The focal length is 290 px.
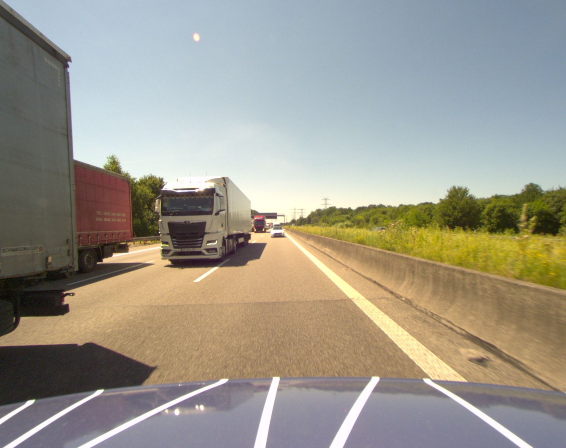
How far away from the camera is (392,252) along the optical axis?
24.9 feet

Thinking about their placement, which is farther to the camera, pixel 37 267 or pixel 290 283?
pixel 290 283

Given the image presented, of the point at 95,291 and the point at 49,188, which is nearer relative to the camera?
the point at 49,188

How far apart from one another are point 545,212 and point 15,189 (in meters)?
92.7

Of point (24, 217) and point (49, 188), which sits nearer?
point (24, 217)

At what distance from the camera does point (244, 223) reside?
21.9 meters

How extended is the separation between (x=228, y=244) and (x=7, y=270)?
1194cm

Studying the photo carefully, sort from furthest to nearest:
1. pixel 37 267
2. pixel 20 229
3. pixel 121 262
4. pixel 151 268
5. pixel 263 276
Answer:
pixel 121 262 → pixel 151 268 → pixel 263 276 → pixel 37 267 → pixel 20 229

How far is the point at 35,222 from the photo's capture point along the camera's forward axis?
3.42 metres

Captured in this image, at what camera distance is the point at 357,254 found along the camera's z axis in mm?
9658

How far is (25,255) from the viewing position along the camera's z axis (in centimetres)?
326

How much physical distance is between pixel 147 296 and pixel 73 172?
4.10 m

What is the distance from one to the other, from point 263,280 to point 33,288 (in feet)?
19.6

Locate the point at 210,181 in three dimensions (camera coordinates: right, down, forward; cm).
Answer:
(-335, -193, 1334)

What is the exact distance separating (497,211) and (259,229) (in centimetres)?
5836

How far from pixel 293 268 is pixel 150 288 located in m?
4.81

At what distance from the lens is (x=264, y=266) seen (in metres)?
12.0

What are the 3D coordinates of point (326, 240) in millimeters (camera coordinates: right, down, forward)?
(2361, 932, 16125)

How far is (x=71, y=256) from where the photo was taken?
3973mm

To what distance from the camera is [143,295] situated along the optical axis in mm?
7433

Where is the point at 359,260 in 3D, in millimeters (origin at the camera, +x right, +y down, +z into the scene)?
(2420, 1171, 9359)

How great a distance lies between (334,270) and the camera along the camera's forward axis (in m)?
10.2

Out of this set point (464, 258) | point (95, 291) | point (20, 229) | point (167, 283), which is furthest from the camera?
point (167, 283)
